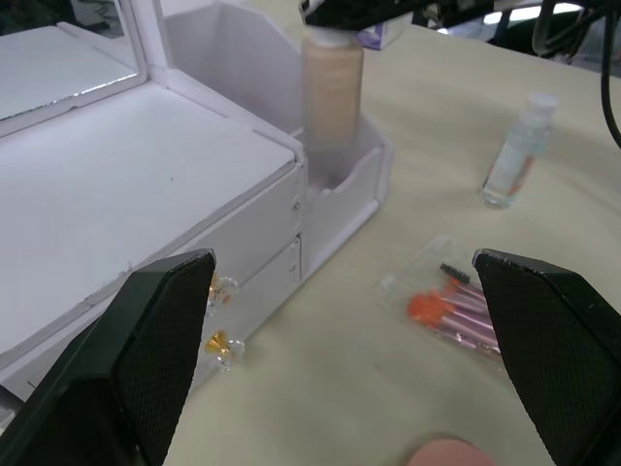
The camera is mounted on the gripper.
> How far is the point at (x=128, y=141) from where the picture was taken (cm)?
20.7 centimetres
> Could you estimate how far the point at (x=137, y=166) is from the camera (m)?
0.193 metres
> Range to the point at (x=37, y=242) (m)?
0.157 metres
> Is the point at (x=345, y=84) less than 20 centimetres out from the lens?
nope
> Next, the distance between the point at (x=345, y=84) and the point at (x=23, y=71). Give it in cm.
19.9 centimetres
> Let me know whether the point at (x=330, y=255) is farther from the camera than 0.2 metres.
yep
